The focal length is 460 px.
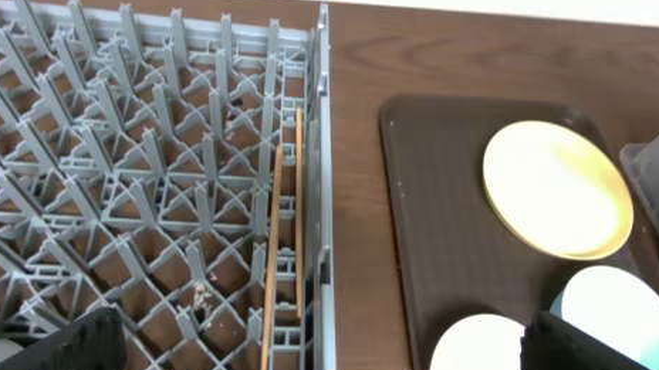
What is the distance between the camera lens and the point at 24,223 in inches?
16.80

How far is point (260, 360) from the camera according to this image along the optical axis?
0.411 metres

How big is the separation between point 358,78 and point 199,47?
0.206 m

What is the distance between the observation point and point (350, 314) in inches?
17.77

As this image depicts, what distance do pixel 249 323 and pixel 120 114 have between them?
0.847 feet

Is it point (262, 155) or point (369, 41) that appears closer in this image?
point (262, 155)

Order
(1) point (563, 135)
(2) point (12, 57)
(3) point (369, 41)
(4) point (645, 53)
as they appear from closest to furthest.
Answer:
(2) point (12, 57)
(1) point (563, 135)
(3) point (369, 41)
(4) point (645, 53)

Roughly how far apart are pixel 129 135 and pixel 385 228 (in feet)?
0.966

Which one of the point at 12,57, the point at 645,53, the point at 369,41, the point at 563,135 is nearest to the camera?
the point at 12,57

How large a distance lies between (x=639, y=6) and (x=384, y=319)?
666mm

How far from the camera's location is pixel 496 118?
1.972 feet

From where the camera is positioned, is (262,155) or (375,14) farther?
(375,14)

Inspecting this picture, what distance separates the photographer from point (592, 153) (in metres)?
0.577

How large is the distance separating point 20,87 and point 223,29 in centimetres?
23.1

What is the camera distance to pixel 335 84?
593 mm

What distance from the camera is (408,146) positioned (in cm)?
55.8

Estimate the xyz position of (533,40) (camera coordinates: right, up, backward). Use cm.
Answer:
(31.2, 22.2, -69.8)

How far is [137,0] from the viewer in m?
0.610

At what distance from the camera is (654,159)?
56.5 cm

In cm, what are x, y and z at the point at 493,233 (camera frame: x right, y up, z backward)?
(18.3, -5.4, -51.8)

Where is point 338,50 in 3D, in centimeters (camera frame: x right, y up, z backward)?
(1.3, 18.4, -62.3)

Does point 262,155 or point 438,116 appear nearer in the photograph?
point 262,155

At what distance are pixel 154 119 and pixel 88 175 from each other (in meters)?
0.091
